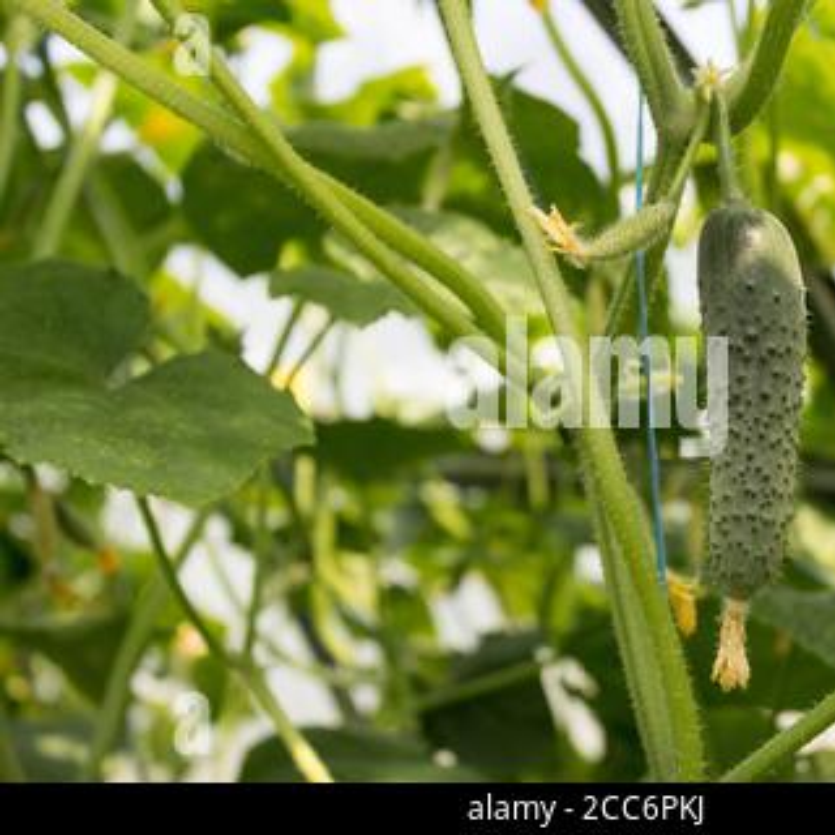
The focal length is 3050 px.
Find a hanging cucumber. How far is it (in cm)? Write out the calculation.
Pixel: (750, 400)
Edges: (724, 108), (744, 682)
Apparent size = √((744 − 724)² + (682 − 108)²) = 574 px
True size ≈ 14.5 cm
Depth = focal length × true size ÷ apparent size = 3050 × 14.5 ÷ 574 = 77.0 cm
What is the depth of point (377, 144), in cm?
110.8
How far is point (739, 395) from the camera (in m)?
0.770
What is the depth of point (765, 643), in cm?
110.8
